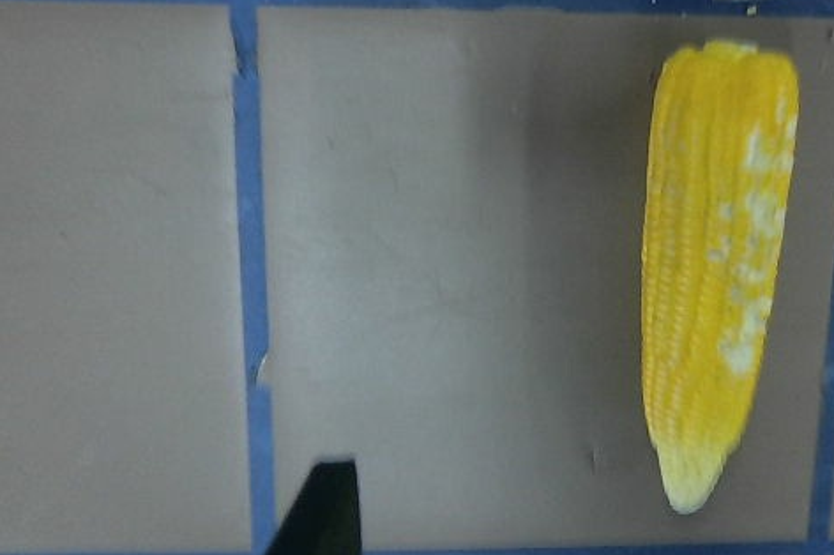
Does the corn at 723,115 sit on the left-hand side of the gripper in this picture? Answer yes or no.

no

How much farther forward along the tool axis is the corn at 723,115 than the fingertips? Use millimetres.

127 mm

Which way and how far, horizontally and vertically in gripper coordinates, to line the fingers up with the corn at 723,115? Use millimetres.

49 mm to the right; 66 mm up

